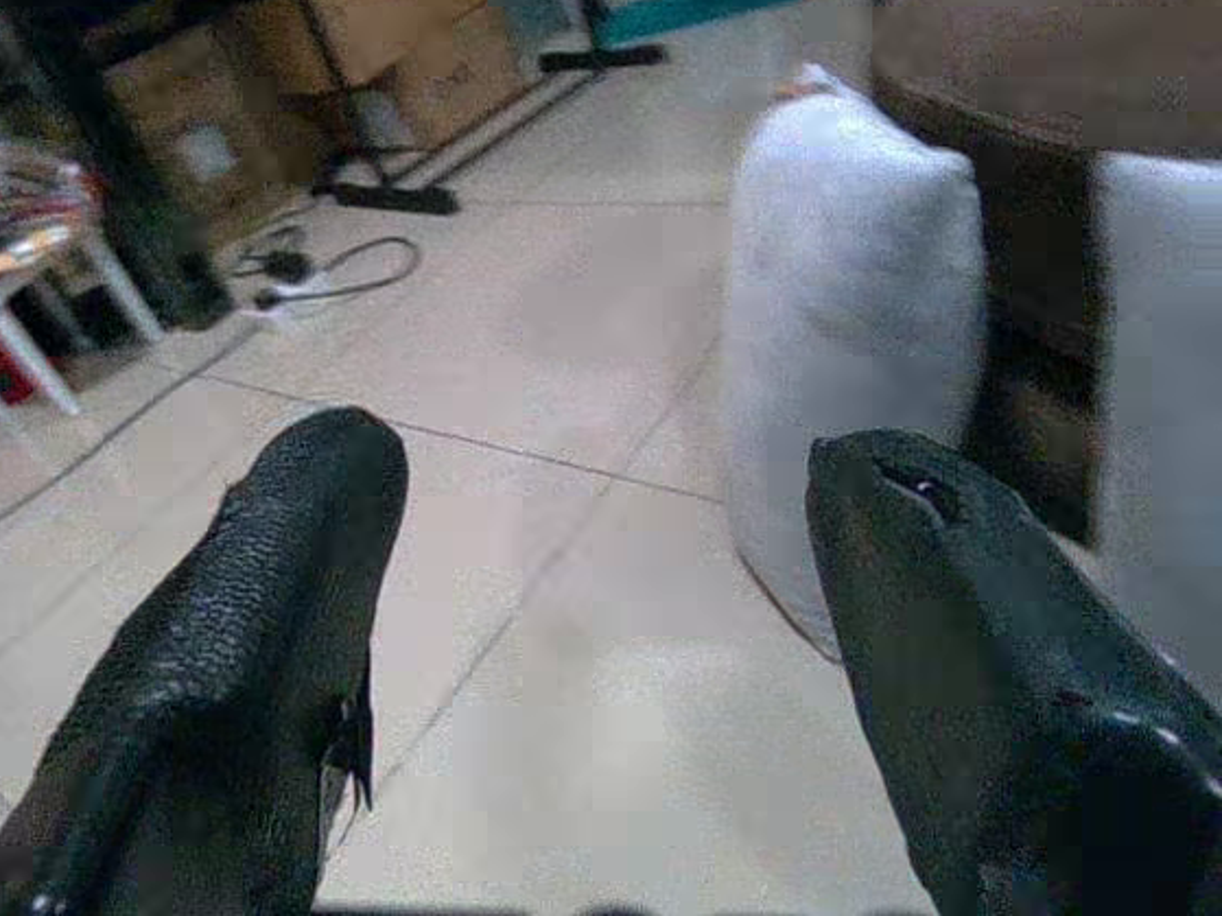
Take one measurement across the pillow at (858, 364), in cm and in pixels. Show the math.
True size ≈ 18.0 cm
Edge pixels: (726, 357), (979, 371)
Size in pixels = √((979 − 726)² + (371 − 357)²) = 253 px
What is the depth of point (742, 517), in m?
0.760
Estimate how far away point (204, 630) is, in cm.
6.1
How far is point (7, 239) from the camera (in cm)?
134.5
